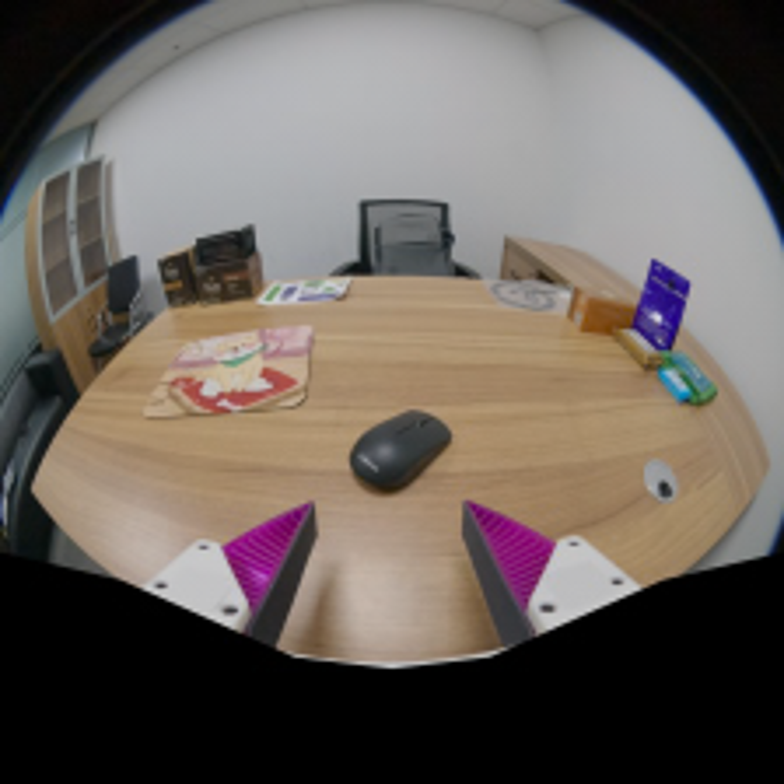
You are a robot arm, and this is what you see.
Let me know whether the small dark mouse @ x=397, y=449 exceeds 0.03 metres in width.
Yes.
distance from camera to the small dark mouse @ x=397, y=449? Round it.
0.27 metres.
